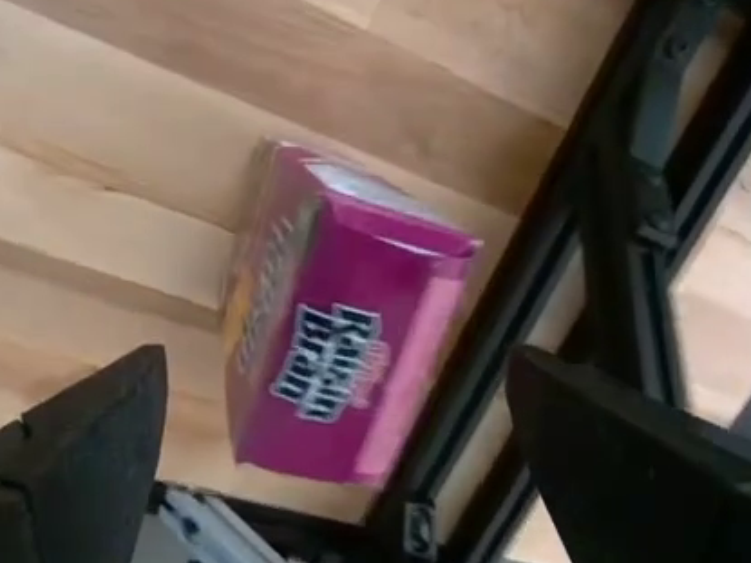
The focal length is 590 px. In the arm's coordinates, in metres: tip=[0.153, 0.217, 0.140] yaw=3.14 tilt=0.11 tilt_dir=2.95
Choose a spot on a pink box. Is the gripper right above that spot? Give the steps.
Pink box: at (342, 333)
Where the gripper would land: (324, 303)
Error right in the image ≈ 0.004 m
Error up in the image ≈ -0.008 m
Image right, in the arm's axes = (cos(yaw), sin(yaw)) = (cos(3.14), sin(3.14)) = (-1.000, 0.002)
Image up, in the arm's axes = (-sin(yaw), cos(yaw)) = (-0.002, -1.000)
Move = error right * image right + error up * image up = 0.004 * (-1.000, 0.002) + (-0.008) * (-0.002, -1.000) = (-0.004, 0.008) m
Target = tip + move = (0.153, 0.217) + (-0.004, 0.008) = (0.149, 0.225) m
Distance to move = sqrt((-0.004)^2 + 0.008^2) = 0.009 m
Lined up (within 0.02 m)? 0.009 < 0.02, so yes
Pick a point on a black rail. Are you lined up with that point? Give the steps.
Black rail: at (605, 252)
Where the gripper would land: (324, 303)
Error right in the image ≈ 0.116 m
Error up in the image ≈ -0.017 m, ignoring height (the point only appears above the landing spot because of the viewpoint)
Image right, in the arm's axes = (cos(yaw), sin(yaw)) = (cos(3.14), sin(3.14)) = (-1.000, 0.002)
Image up, in the arm's axes = (-sin(yaw), cos(yaw)) = (-0.002, -1.000)
Move = error right * image right + error up * image up = 0.116 * (-1.000, 0.002) + (-0.017) * (-0.002, -1.000) = (-0.116, 0.017) m
Target = tip + move = (0.153, 0.217) + (-0.116, 0.017) = (0.037, 0.234) m
Distance to move = sqrt((-0.116)^2 + 0.017^2) = 0.117 m
Lined up (within 0.02 m)? 0.117 >= 0.02, so no
